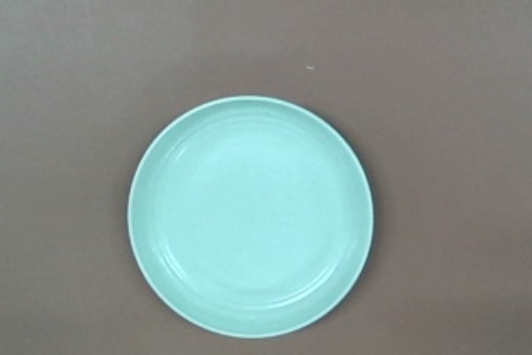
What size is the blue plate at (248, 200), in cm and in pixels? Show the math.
Actual span ≈ 19.8 cm
Opposite edges: (127, 217), (372, 217)
Span in pixels = 372 - 127 = 245 px
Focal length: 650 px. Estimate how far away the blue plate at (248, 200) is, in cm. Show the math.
Distance = focal length · actual span / span in pixels = 650 · 19.8 / 245 = 52.5 cm
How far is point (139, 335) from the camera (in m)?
0.563
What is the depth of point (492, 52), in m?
0.525
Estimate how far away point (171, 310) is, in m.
0.559
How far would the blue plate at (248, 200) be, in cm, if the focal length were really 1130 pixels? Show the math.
Distance = focal length · actual span / span in pixels = 1130 · 19.8 / 245 = 91.3 cm
